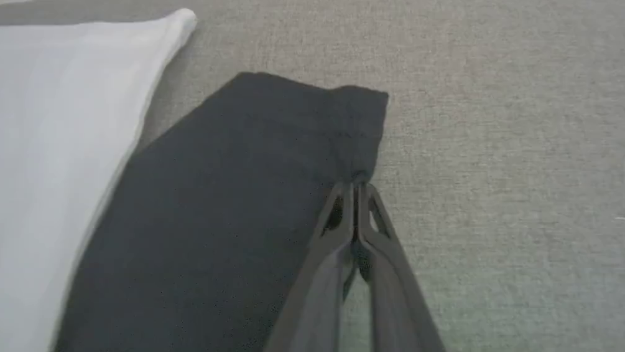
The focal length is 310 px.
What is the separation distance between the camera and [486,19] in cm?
15.1

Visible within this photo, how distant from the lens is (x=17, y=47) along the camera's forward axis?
17.0 cm

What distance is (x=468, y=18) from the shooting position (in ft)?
0.502

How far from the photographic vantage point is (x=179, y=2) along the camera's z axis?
0.608 ft

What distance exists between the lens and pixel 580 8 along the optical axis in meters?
0.148

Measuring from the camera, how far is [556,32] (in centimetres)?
14.3

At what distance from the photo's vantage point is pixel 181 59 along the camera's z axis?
17.6 centimetres

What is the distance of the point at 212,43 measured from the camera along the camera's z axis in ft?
0.564
